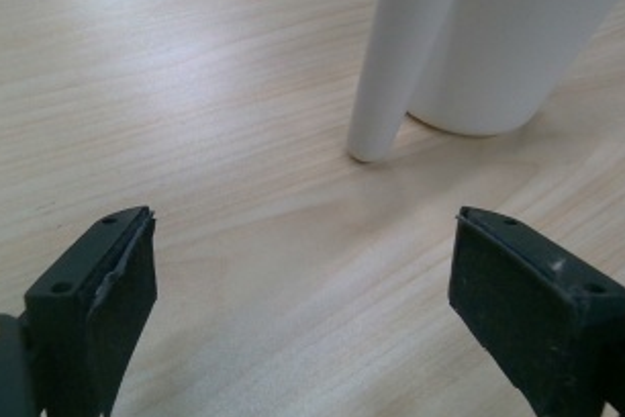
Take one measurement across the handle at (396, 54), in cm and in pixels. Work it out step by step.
True size ≈ 2.0 cm
Edges: (367, 43), (426, 66)
Size in pixels = √((426 - 367)² + (66 - 43)²) = 63 px
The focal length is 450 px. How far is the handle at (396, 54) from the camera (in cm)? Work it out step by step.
Depth = focal length × true size / size in pixels = 450 × 2.0 / 63 = 14.3 cm
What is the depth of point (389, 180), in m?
0.171
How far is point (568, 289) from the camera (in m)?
0.065
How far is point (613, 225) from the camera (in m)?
0.164
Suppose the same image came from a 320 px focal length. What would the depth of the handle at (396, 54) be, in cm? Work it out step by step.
Depth = focal length × true size / size in pixels = 320 × 2.0 / 63 = 10.2 cm
